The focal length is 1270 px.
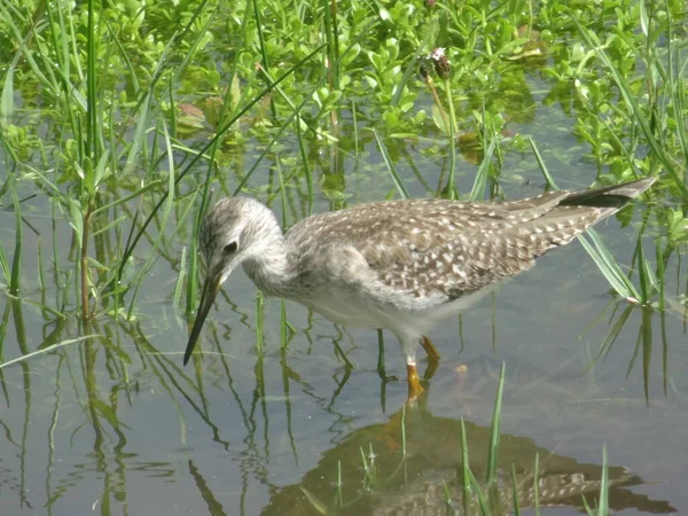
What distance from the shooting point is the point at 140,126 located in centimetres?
720

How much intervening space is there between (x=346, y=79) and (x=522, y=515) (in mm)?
4240

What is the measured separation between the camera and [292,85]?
9938mm

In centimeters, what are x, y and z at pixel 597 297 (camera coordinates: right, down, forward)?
(156, 24, 778)

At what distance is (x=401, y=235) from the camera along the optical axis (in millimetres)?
7191

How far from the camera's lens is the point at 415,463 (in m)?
6.74

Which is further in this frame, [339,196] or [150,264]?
[339,196]

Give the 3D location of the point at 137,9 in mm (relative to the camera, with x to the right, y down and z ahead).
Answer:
(-1656, -1986, 10125)

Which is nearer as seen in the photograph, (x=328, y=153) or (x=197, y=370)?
(x=197, y=370)

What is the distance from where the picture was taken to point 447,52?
9.93 metres

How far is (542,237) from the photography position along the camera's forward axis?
295 inches

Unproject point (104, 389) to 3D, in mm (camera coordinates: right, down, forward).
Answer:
(-1347, 740, 7129)

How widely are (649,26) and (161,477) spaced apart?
15.3 feet

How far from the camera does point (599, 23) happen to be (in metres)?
10.5

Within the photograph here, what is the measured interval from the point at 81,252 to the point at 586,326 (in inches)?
118

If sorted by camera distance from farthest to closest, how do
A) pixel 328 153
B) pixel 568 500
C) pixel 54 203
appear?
pixel 328 153
pixel 54 203
pixel 568 500

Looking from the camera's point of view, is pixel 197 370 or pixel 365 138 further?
pixel 365 138

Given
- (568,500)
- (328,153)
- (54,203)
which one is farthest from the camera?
(328,153)

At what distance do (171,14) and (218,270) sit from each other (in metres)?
4.11

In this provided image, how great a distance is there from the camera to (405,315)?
7.12m

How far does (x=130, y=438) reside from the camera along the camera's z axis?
22.0ft

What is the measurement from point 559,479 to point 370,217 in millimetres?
1840

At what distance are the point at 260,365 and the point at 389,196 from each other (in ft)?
5.49
